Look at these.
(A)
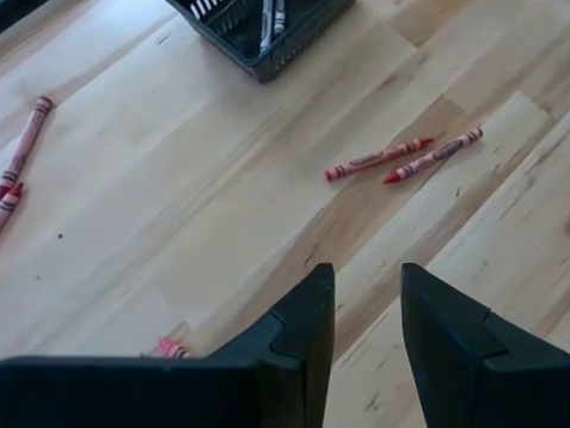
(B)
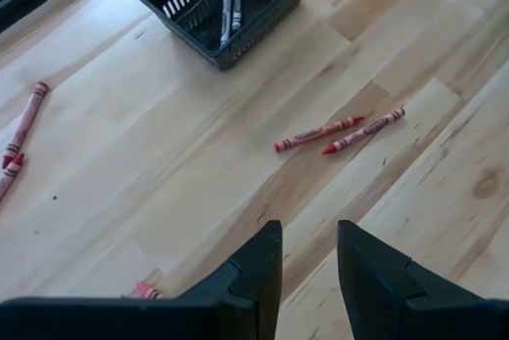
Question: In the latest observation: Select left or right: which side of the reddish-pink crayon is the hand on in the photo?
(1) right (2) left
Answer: (1)

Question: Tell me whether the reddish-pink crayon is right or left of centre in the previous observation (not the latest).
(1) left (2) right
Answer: (1)

